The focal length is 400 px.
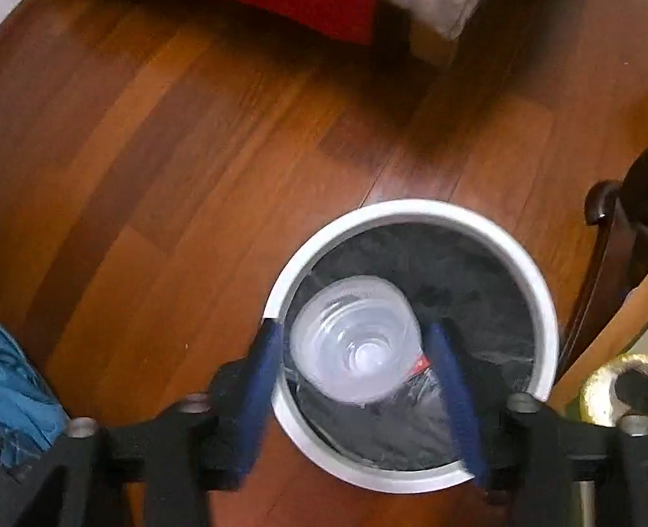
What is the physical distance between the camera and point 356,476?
0.286m

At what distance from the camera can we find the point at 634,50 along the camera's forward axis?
0.647 meters

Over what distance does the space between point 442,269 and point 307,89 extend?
465mm

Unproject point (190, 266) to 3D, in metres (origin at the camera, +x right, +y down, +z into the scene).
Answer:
(-0.219, 0.008, 0.629)

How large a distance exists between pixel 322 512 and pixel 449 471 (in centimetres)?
33.1

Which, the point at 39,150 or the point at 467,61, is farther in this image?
the point at 39,150

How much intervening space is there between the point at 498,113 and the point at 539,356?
51.4cm

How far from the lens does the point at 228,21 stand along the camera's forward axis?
0.757 m

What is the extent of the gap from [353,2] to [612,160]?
559mm

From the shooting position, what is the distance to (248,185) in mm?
651

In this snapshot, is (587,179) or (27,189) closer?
(587,179)

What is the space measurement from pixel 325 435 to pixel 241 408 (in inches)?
10.37

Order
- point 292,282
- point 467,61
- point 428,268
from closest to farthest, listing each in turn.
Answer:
1. point 292,282
2. point 428,268
3. point 467,61

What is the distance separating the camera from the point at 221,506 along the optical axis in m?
0.534

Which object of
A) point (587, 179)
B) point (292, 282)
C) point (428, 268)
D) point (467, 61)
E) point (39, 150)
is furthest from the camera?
point (39, 150)

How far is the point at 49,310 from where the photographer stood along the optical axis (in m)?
0.639

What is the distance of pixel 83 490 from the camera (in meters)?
0.051

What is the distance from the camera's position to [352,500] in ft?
1.701

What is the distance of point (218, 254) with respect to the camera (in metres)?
0.628

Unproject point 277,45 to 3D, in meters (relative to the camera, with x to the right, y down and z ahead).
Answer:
(-0.102, -0.442, 0.722)

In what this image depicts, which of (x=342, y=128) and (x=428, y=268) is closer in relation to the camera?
(x=428, y=268)

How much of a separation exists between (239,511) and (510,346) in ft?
1.581

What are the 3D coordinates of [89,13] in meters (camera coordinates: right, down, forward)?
(-0.724, -0.708, 0.850)
